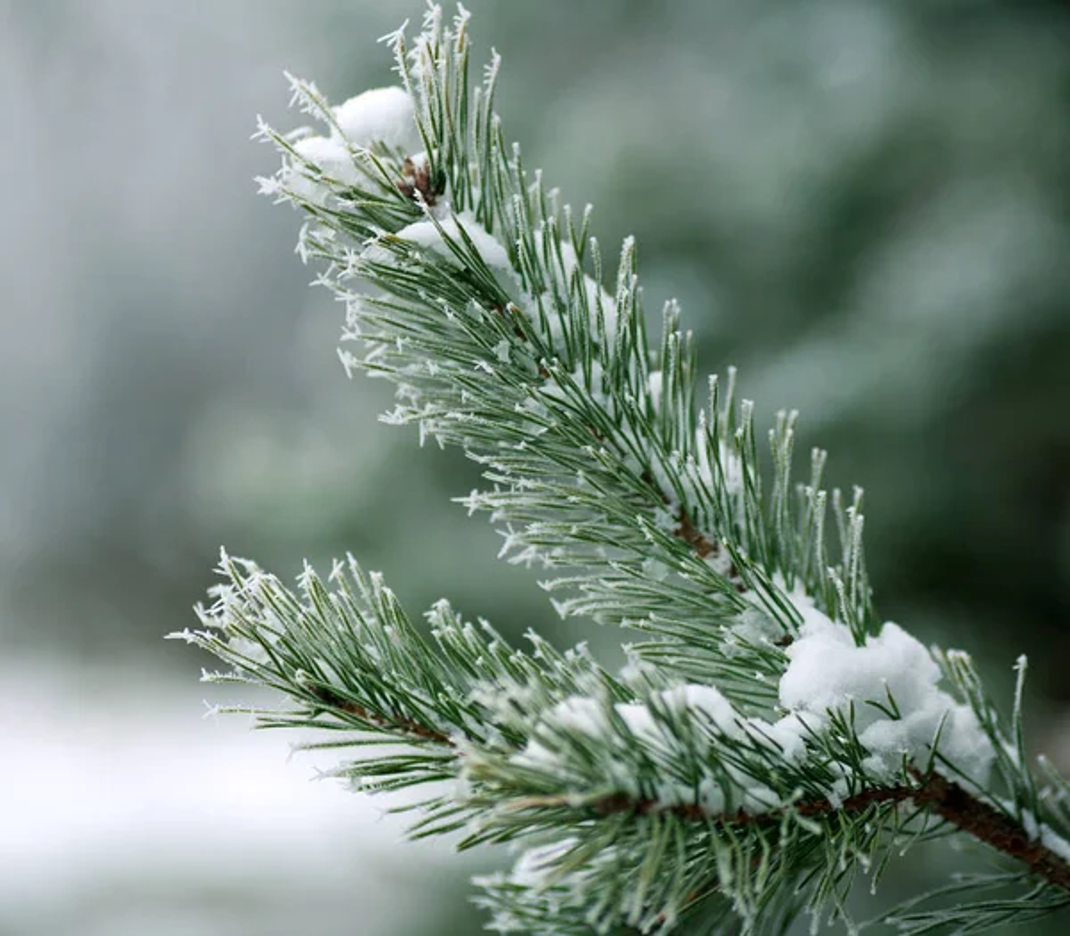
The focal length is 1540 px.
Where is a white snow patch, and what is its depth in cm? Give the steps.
Position in the image: (874, 689)
Edge pixels: (796, 640), (990, 763)
Size in pixels = √((990 - 796)² + (763 - 640)²) = 230 px
Real size ≈ 6.2 cm
Distance = focal length × real size / size in pixels = 1540 × 6.2 / 230 = 41.5 cm
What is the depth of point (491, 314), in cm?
43.3
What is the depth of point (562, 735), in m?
0.345
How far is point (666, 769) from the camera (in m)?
0.364
